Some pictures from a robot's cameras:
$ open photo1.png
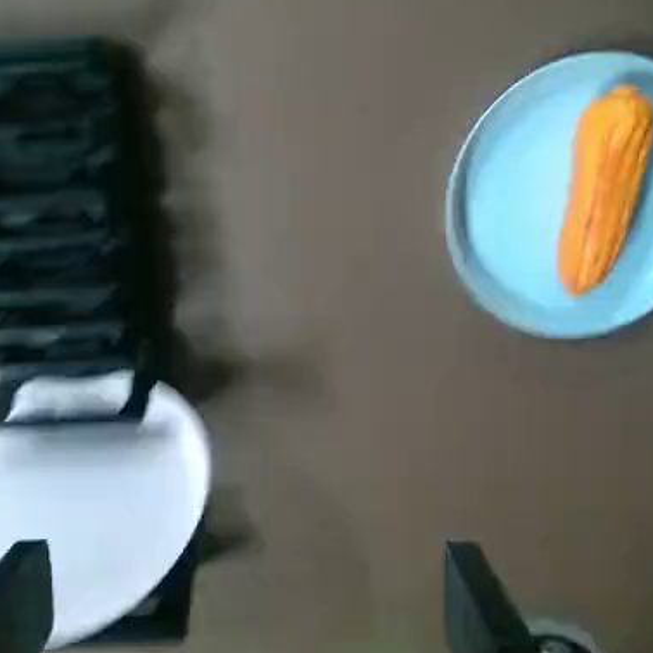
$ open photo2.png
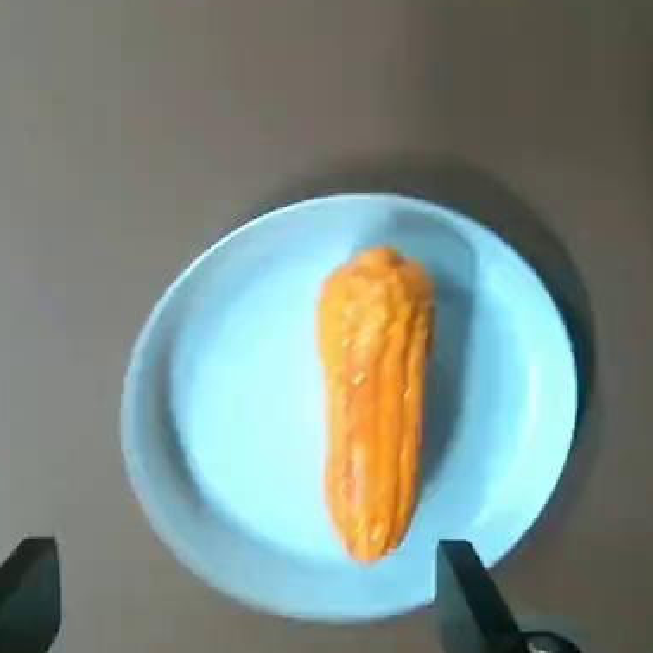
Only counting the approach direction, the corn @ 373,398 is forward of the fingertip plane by 3.6 in.
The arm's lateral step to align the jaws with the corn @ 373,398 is 1.5 in right.
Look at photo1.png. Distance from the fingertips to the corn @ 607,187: 14.0 in.
